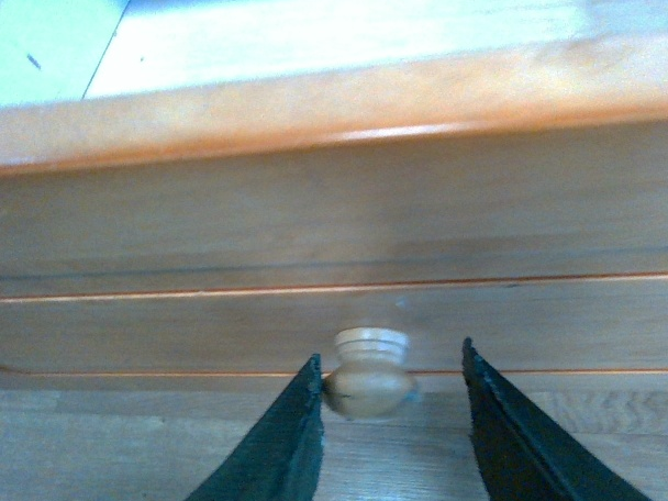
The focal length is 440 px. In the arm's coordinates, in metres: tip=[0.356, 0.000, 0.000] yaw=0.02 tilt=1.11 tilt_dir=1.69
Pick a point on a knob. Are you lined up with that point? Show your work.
Knob: pixel (369, 376)
Where the gripper would land if lowered vertically: (387, 367)
Offset right in the picture ≈ -0.004 m
Offset up in the picture ≈ -0.002 m
Picture right, in the arm's axes = (cos(yaw), sin(yaw)) = (cos(0.02), sin(0.02)) = (1.000, 0.020)
Picture up, in the arm's axes = (-sin(yaw), cos(yaw)) = (-0.020, 1.000)
Move = offset right × picture right + offset up × picture up = -0.004 × (1.000, 0.020) + (-0.002) × (-0.020, 1.000) = (-0.004, -0.002) m
Target = tip + move = (0.356, 0.000) + (-0.004, -0.002) = (0.352, -0.002) m
Distance to move = √((-0.004)² + (-0.002)²) = 0.004 m
Lined up (within 0.02 m)? 0.004 < 0.02, so yes
